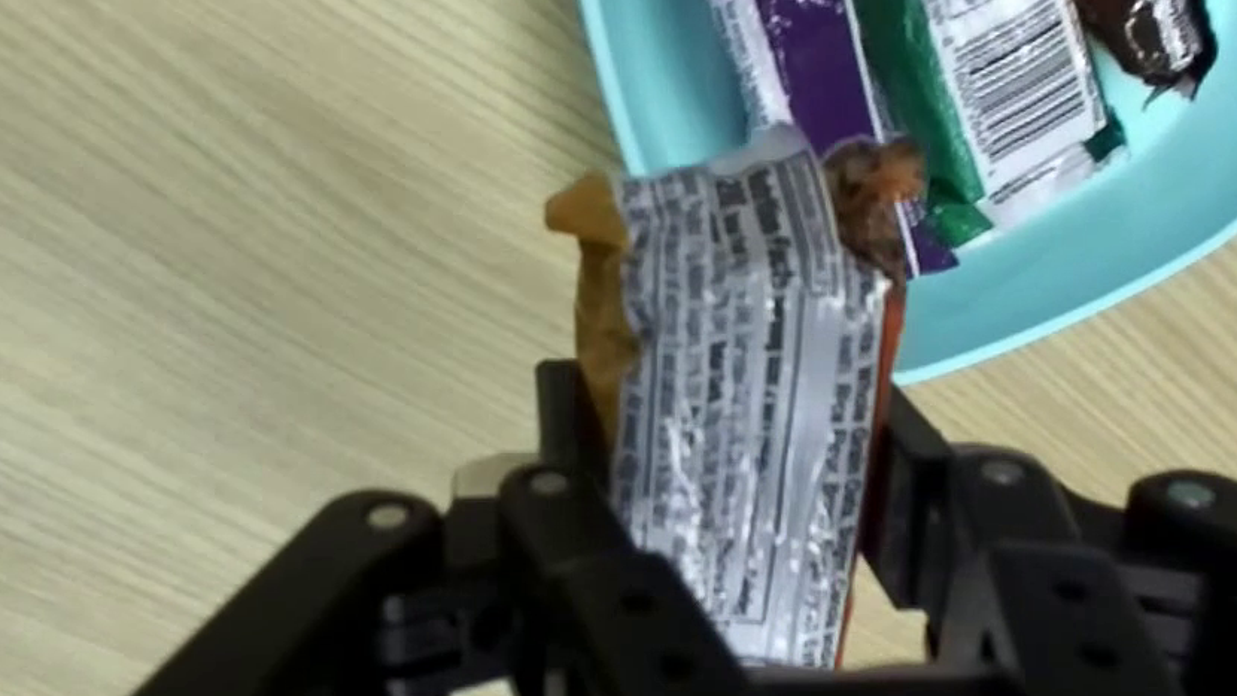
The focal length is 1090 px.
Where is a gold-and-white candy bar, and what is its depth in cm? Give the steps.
Position in the image: (739, 412)
Edge pixels: (584, 370), (875, 406)
Span in pixels = sqrt((875 - 584)^2 + (406 - 370)^2) = 293 px
True span: about 3.8 cm
Distance from the camera = focal length * true span / span in pixels = 1090 * 3.8 / 293 = 14.1 cm
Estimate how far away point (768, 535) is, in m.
0.145
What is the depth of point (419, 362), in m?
0.275
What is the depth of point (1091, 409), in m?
0.326
